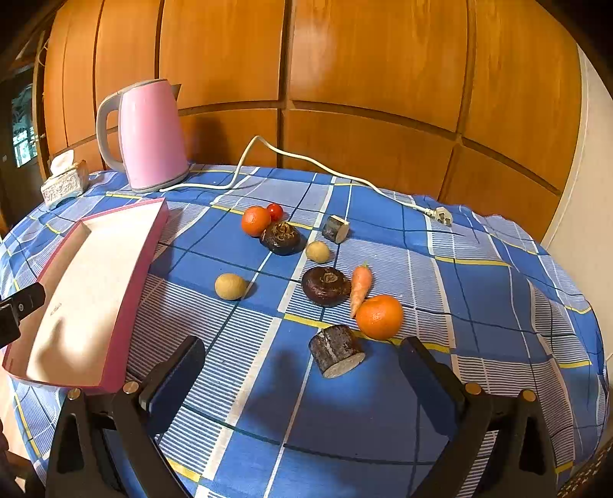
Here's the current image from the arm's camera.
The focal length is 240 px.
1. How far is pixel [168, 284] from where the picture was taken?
It's roughly 220 mm from the lens.
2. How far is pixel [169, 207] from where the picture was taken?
It's roughly 346 mm from the lens.
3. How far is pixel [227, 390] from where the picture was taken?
It's roughly 146 mm from the lens.
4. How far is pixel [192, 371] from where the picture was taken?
It's roughly 90 mm from the lens.
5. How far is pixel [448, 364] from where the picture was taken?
It's roughly 171 mm from the lens.
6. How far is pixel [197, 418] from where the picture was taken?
It's roughly 126 mm from the lens.
